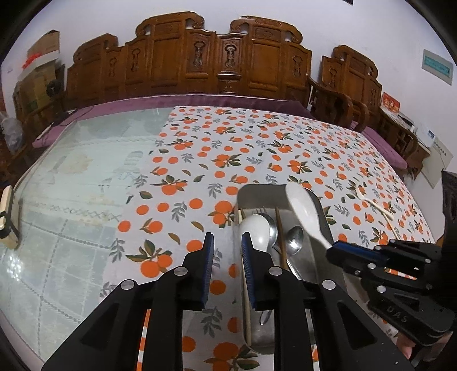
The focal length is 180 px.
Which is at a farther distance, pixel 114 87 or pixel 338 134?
pixel 114 87

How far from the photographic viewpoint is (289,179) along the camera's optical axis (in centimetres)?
33.8

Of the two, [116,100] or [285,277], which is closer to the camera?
[285,277]

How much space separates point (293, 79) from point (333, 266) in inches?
50.78

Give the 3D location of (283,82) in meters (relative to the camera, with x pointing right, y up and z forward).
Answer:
(0.393, 0.801, 1.027)

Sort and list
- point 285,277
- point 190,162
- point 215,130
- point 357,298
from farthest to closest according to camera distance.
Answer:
point 215,130, point 190,162, point 357,298, point 285,277

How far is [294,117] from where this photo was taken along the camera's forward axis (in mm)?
593

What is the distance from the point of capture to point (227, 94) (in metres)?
1.082

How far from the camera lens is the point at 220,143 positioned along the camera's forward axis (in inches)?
16.03

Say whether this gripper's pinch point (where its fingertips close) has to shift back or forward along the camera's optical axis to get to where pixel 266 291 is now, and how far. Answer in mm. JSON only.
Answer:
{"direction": "back", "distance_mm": 62}

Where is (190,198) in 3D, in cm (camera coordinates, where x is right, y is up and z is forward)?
(-6.1, -0.7, 28.5)

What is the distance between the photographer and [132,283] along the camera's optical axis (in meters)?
0.066

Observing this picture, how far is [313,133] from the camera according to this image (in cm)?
51.5

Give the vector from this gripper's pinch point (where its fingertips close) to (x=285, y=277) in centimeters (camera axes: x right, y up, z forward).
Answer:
(2.7, -0.5, -5.7)

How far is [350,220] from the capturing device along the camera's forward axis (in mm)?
276

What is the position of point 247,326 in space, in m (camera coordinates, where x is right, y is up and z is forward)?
(0.022, -0.149, 0.156)

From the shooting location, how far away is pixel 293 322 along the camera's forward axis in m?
0.047

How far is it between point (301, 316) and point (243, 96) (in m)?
1.225

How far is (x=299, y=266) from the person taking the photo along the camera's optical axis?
215 mm

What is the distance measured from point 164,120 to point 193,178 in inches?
11.55

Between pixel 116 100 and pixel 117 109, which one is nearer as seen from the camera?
pixel 117 109

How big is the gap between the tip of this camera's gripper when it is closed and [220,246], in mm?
108

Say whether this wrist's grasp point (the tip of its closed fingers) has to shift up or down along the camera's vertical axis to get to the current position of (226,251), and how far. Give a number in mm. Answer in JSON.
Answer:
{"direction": "down", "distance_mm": 43}

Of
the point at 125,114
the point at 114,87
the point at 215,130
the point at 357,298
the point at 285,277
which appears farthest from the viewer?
the point at 114,87

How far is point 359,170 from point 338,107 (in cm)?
53.6

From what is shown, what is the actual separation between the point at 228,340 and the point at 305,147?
46.6 centimetres

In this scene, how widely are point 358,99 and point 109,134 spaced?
5.663 ft
